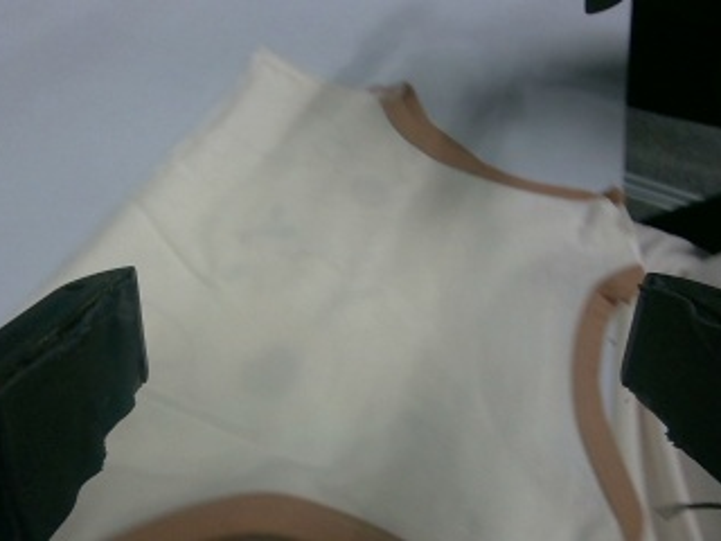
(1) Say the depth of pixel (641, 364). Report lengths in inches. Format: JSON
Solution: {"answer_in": 3.2}
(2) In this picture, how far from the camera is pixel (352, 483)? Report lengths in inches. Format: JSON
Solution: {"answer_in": 6.5}
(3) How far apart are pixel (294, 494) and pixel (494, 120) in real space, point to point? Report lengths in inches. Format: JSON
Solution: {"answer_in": 9.9}
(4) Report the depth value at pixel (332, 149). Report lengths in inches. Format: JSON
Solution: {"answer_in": 10.8}
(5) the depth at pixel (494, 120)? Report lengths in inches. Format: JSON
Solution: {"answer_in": 12.3}
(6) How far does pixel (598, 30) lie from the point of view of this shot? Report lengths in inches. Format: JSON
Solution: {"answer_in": 16.2}
